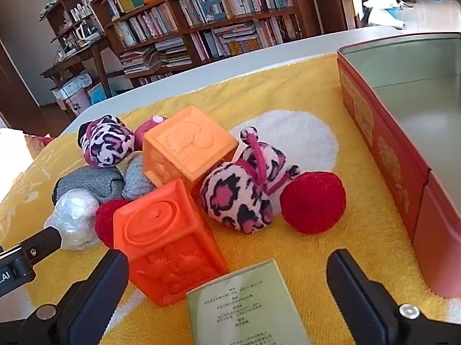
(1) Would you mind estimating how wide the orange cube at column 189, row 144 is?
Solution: around 0.075 m
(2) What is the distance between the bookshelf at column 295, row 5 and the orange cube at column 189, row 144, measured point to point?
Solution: around 1.329 m
